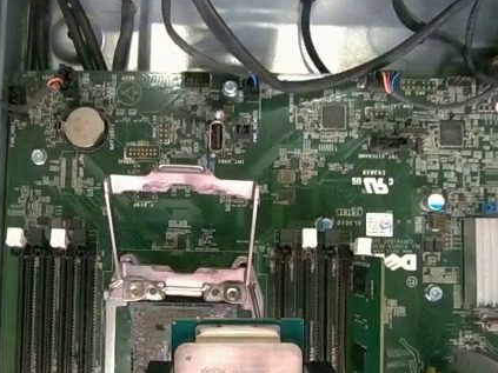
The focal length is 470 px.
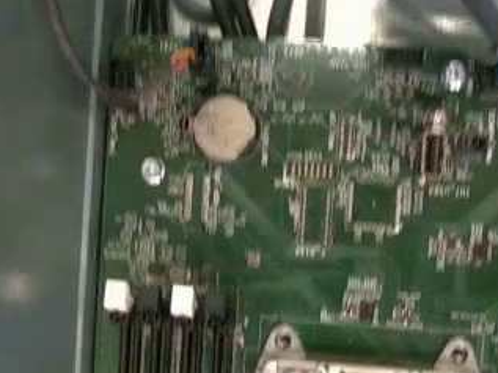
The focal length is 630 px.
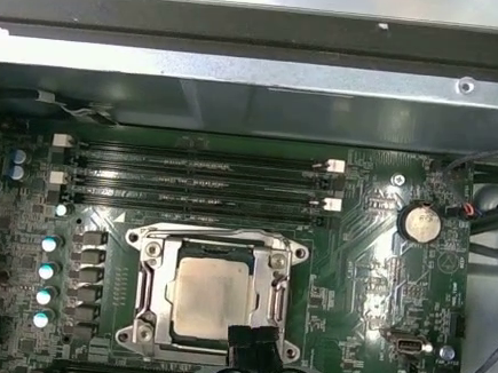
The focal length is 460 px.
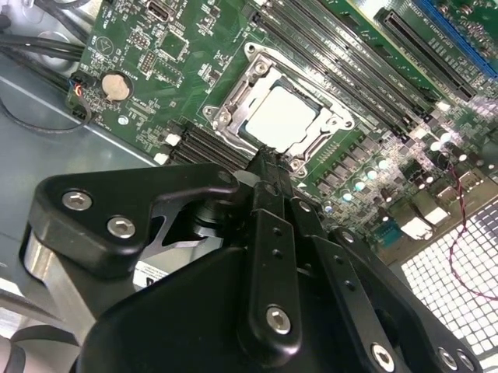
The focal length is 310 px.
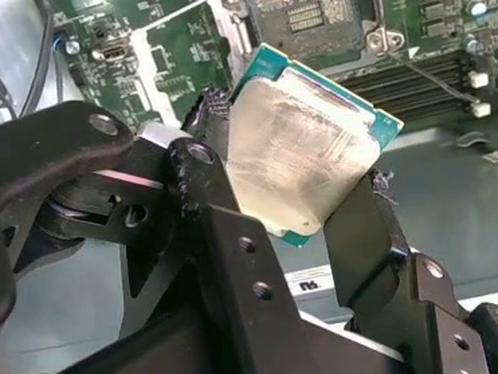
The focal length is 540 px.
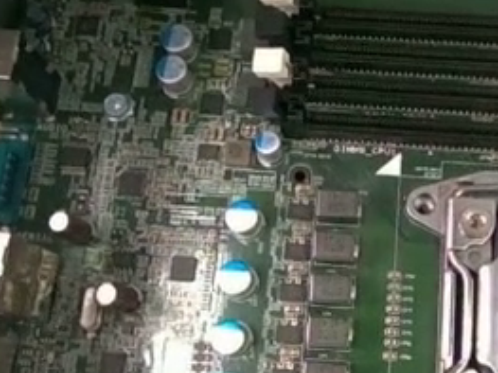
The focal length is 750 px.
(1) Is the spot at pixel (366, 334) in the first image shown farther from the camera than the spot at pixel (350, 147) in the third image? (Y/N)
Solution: N
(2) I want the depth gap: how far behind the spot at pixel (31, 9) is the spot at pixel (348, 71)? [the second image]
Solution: 1.2 in
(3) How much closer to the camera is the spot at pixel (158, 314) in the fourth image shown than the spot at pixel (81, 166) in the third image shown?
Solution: 7.4 in
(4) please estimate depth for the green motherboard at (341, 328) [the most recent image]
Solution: 6.9 in
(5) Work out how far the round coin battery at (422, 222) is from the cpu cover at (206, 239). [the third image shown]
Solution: 4.7 in
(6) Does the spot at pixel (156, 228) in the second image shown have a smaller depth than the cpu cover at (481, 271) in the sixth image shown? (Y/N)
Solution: N
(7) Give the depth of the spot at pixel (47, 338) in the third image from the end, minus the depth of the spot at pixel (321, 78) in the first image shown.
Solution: 1.9 in
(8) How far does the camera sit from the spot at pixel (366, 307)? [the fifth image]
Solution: 4.8 in
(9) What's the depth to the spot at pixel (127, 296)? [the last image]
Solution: 7.3 in
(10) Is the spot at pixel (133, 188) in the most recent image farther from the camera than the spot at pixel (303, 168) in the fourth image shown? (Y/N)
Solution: N
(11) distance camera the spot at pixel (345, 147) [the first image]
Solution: 9.3 in
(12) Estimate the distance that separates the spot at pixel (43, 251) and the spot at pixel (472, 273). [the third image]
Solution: 9.9 in
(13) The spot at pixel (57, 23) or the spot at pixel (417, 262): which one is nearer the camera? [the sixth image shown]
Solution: the spot at pixel (417, 262)
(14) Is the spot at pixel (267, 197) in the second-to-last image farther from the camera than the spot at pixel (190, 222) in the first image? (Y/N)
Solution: N
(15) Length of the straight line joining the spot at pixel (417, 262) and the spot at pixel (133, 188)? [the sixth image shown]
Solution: 2.9 in
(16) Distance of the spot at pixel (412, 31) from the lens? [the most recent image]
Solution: 7.8 in
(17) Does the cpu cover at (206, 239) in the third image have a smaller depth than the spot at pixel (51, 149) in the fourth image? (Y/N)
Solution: N
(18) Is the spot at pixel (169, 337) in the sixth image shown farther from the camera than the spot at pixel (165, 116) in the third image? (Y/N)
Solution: N
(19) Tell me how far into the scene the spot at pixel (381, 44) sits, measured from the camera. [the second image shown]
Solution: 7.9 in
